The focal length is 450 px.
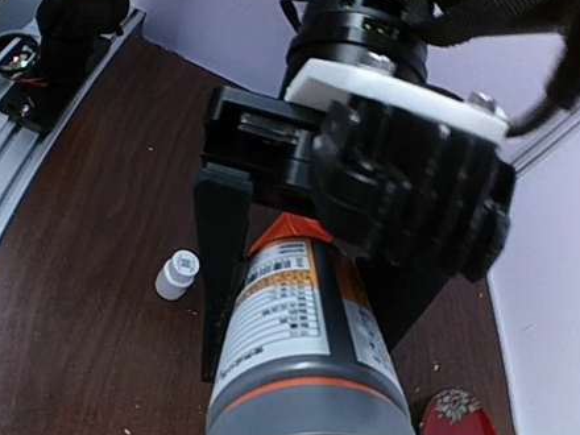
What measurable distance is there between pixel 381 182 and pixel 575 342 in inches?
26.75

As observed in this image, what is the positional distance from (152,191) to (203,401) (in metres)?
0.225

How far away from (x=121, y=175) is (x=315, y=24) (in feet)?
1.140

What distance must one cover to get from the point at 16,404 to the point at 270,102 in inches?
11.96

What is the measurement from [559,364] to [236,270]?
0.643 m

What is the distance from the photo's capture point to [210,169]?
143mm

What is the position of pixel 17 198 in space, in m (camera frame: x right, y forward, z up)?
(-0.259, 0.372, 0.020)

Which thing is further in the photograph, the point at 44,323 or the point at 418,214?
the point at 44,323

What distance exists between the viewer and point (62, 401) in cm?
30.1

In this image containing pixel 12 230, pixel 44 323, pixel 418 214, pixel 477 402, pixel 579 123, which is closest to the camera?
pixel 418 214

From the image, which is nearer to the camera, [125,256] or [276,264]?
[276,264]

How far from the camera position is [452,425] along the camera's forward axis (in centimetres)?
49.3

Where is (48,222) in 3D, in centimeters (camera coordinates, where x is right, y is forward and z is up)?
(-22.7, 37.9, -0.3)

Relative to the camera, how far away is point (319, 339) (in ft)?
0.336

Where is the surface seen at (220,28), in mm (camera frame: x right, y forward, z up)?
(-110, 652, 295)

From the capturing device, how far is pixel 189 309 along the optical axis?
0.413 meters

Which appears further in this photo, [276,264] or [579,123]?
[579,123]

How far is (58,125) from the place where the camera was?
44.4 cm

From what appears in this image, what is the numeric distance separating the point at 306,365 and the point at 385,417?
0.021m

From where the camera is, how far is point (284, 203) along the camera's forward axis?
0.155 meters

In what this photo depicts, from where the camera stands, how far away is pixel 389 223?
0.230ft

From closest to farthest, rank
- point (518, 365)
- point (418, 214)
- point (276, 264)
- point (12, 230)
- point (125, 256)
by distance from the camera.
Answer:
1. point (418, 214)
2. point (276, 264)
3. point (12, 230)
4. point (125, 256)
5. point (518, 365)

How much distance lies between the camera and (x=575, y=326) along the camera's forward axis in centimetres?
57.9
